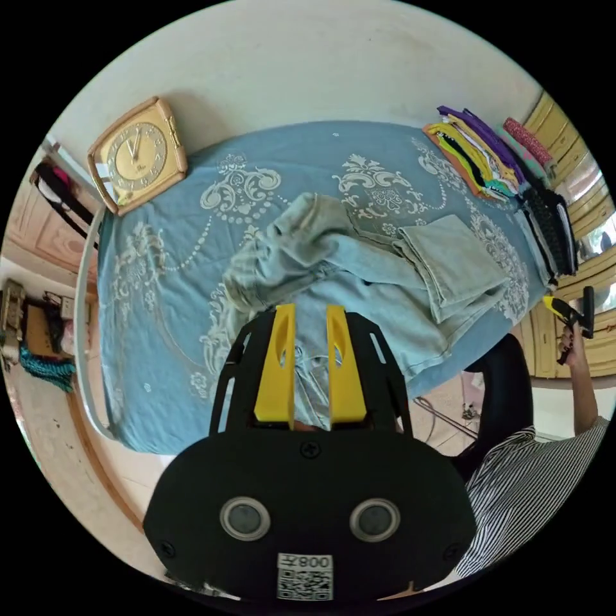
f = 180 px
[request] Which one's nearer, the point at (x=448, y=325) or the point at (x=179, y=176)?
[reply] point at (x=448, y=325)
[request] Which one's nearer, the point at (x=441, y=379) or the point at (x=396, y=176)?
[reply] point at (x=441, y=379)
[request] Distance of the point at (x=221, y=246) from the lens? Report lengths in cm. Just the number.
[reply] 41
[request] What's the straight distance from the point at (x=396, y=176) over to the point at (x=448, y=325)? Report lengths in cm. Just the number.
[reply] 49
